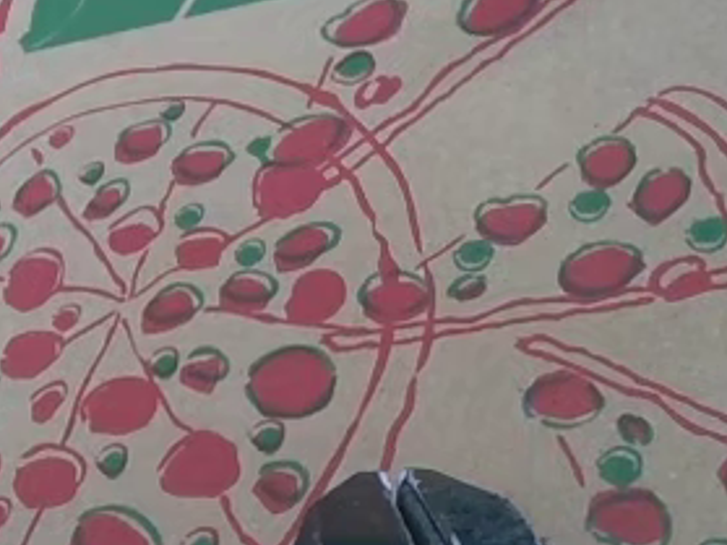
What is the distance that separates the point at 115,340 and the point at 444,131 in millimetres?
51

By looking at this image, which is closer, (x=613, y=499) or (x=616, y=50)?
(x=613, y=499)

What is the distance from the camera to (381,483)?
10.0cm

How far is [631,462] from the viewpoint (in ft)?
0.33

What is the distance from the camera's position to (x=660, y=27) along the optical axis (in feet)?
0.46

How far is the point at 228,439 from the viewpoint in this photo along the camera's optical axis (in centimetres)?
11.7

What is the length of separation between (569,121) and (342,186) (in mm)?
30

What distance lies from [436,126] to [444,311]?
1.21 inches

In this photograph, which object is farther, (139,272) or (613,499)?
(139,272)

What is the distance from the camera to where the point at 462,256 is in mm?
124

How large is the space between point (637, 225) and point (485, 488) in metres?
0.04

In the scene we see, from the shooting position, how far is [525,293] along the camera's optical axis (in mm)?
118

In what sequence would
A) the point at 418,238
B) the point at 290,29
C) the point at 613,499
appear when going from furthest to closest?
1. the point at 290,29
2. the point at 418,238
3. the point at 613,499

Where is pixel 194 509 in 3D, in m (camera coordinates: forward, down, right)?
(0.112, 0.026, -0.019)

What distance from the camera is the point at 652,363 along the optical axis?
0.11m

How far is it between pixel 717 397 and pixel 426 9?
0.254 feet

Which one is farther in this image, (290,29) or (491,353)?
(290,29)

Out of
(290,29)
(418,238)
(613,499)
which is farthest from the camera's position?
(290,29)

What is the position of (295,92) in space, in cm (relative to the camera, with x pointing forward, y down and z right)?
(15.2, -2.6, -1.0)

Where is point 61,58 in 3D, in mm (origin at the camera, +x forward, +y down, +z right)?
(175, -35, -51)

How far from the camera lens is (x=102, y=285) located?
13.8 centimetres

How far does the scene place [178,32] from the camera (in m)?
0.17

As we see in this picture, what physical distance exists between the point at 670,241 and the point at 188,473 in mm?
60
